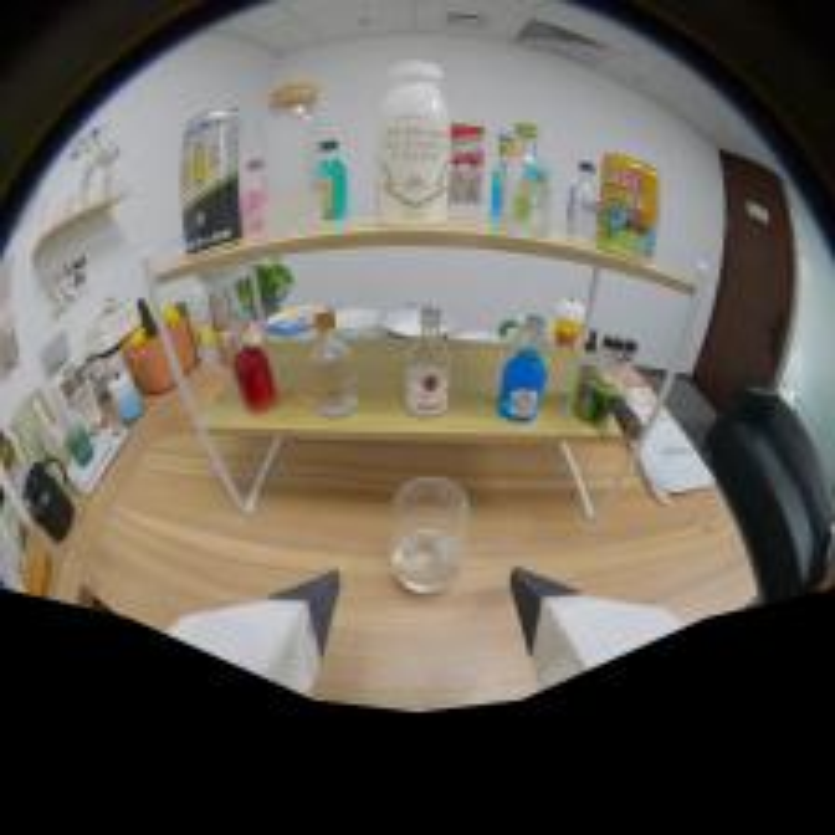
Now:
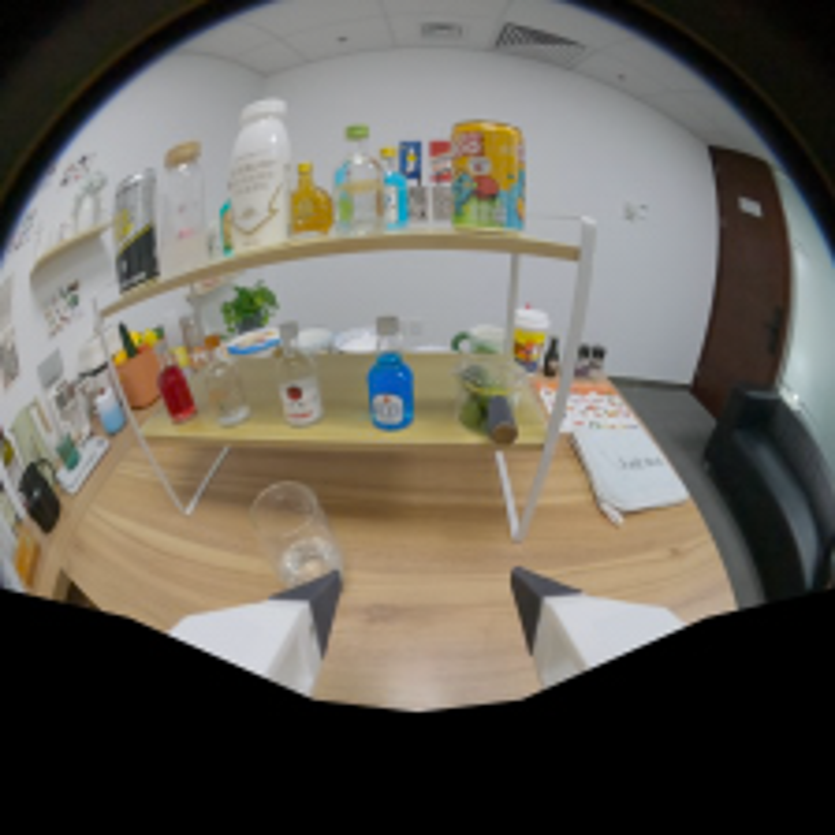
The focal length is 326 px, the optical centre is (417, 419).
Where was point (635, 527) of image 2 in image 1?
[678, 507]
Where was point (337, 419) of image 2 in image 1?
[460, 410]
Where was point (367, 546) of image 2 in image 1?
[463, 533]
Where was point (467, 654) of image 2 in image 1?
hidden
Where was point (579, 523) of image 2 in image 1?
[637, 504]
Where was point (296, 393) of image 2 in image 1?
[433, 384]
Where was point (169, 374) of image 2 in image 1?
[250, 356]
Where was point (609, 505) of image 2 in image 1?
[657, 486]
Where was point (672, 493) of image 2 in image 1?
[702, 479]
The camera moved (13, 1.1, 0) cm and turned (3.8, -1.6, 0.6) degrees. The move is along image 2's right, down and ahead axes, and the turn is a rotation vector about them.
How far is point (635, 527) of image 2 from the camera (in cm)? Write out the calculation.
Same point in image 1: (678, 507)
Lens distortion: too large to triangulate
Depth by eye ≈ 36.5 cm
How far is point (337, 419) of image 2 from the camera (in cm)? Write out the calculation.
Same point in image 1: (460, 410)
Lens distortion: small
Corrected for the turn = (460, 410) rotated by (-3.8, 1.6, -0.6) degrees = (469, 431)
Parallax in x = 469 - 337 = 132 px
Pixels from centre = 469 - 417 = 52 px
Depth = (focal length · move right - pixels from centre · move ahead) / parallax = (326 · 13 - 52 · 0) / 132 = (4238 - 0) / 132 = 4238 / 132 = 32.1 cm
